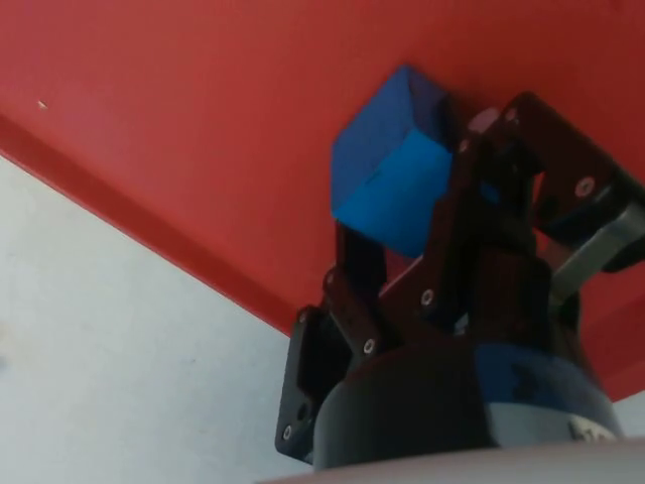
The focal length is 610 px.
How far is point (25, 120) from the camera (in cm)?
28.0
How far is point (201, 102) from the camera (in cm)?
26.9
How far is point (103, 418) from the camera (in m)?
0.428
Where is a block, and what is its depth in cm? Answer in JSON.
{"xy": [388, 176], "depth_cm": 22.2}
